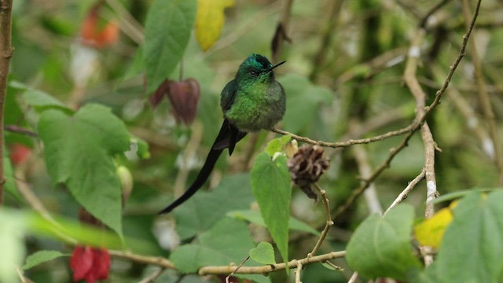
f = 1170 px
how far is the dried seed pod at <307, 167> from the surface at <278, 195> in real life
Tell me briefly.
Around 4.1 inches.
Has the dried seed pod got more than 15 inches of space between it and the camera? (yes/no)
yes
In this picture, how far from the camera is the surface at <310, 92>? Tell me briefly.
Looks like 46.3 inches.
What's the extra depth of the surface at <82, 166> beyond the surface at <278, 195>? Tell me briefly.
by 8.0 inches
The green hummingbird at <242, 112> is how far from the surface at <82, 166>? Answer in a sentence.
I'd say 6.6 inches.
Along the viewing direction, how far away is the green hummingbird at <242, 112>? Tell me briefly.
Somewhere near 35.5 inches.
